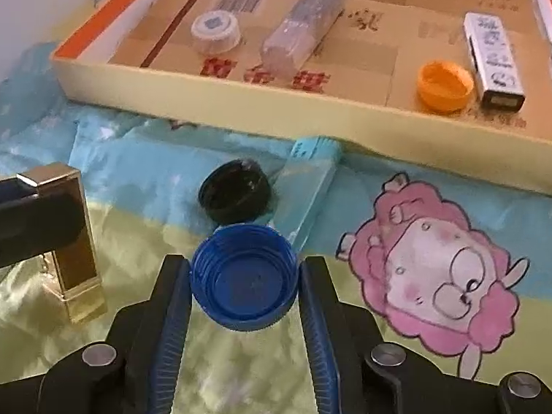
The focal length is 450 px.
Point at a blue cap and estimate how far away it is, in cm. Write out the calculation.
Pixel: (246, 266)
Opposite edges: (244, 223), (244, 330)
Apparent size = 330 - 223 = 107 px
True size ≈ 3.0 cm
Distance from the camera = focal length × true size / apparent size = 450 × 3.0 / 107 = 12.6 cm
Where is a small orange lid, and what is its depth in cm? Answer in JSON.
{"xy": [445, 85], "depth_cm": 22.6}
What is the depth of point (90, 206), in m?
0.204
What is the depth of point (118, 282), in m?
0.177
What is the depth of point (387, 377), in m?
0.072
